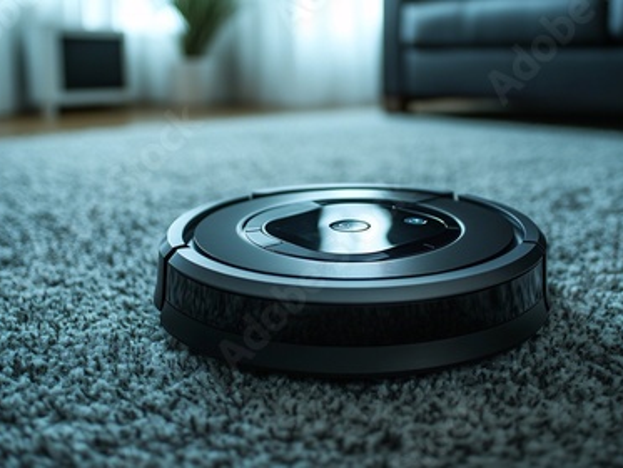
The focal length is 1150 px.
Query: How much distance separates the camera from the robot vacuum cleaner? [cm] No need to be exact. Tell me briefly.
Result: The z-distance from the camera to the robot vacuum cleaner is 97 cm.
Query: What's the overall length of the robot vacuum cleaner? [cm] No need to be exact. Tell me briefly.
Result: Along its longest axis, the robot vacuum cleaner measures 34 cm.
